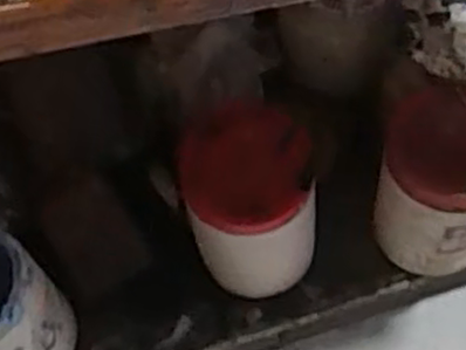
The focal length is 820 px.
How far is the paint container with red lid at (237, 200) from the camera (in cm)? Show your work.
Endpoints: (247, 102), (246, 298)
Physical span ≈ 15.7 cm
Apparent span = √((247 - 246)² + (298 - 102)²) = 196 px
Depth = focal length × physical span / apparent span = 820 × 15.7 / 196 = 65.7 cm
